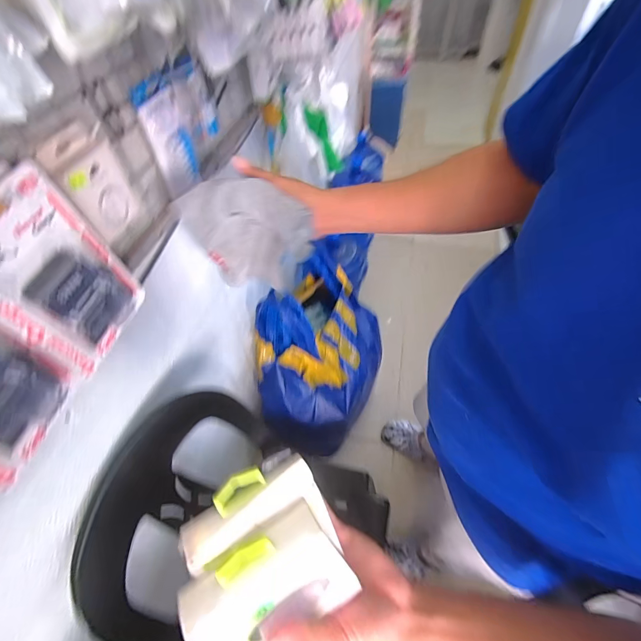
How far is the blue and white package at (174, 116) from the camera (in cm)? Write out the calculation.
Edge pixels: (154, 72), (200, 181)
Physical span ≈ 18.9 cm
Apparent span = √((200 - 154)² + (181 - 72)²) = 118 px
Focal length ≈ 350 px
Distance from the camera = focal length · physical span / apparent span = 350 · 18.9 / 118 = 56.1 cm
